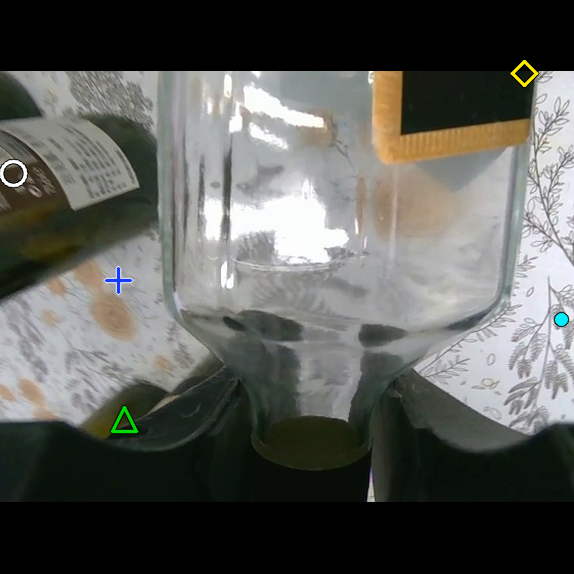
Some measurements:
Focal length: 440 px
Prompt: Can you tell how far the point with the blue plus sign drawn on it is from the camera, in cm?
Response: That's 33.2cm.

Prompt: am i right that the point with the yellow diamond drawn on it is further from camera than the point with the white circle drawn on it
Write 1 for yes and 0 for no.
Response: 0

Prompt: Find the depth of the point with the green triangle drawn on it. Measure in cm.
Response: Around 32.2cm.

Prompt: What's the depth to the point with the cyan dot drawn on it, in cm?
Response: About 22.0cm.

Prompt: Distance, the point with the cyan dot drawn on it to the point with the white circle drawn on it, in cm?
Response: approx 26.3cm

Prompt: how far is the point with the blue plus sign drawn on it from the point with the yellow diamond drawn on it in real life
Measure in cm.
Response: About 31.0cm, straight-line.

